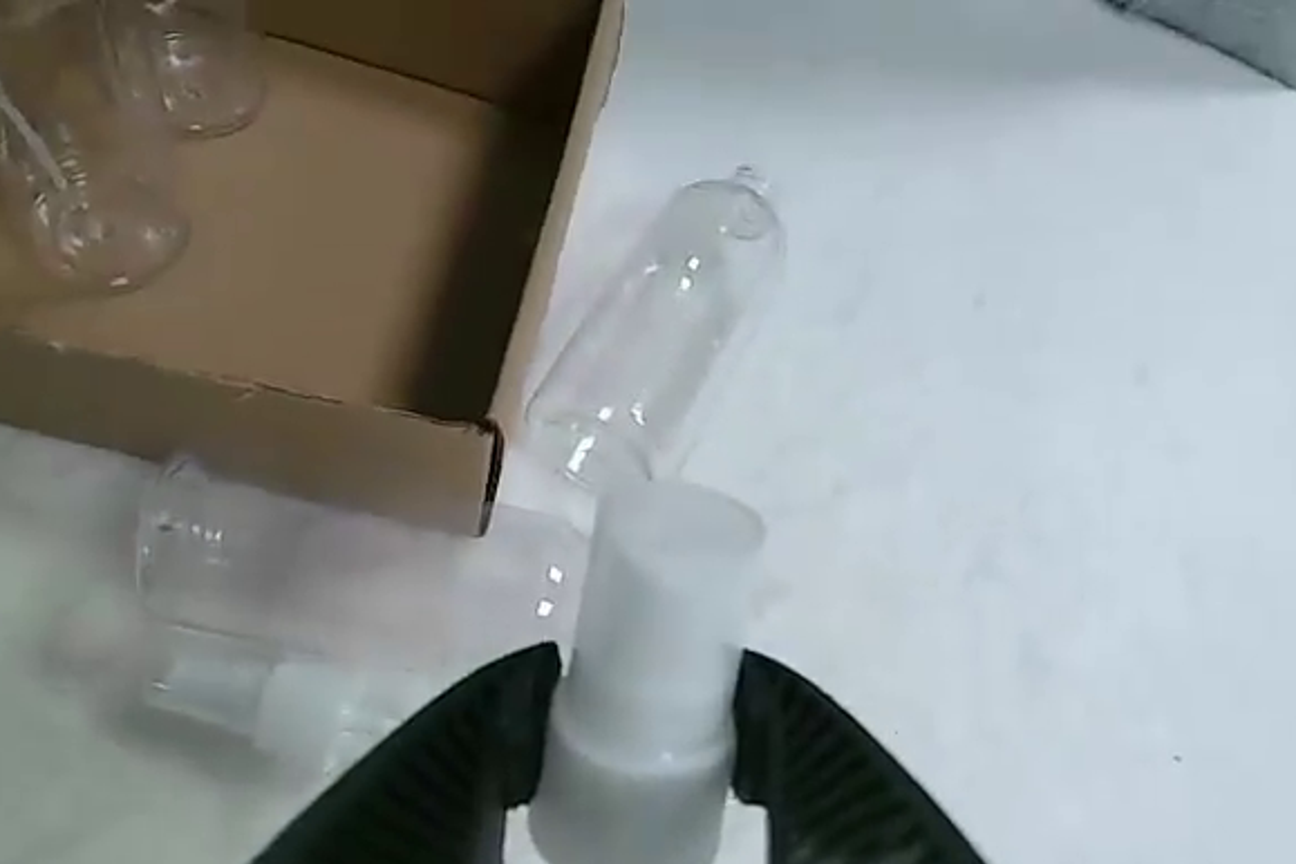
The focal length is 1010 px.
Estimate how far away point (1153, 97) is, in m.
0.40
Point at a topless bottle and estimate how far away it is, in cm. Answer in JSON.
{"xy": [661, 336], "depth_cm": 29.2}
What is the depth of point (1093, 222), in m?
0.36
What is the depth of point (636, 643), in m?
0.12
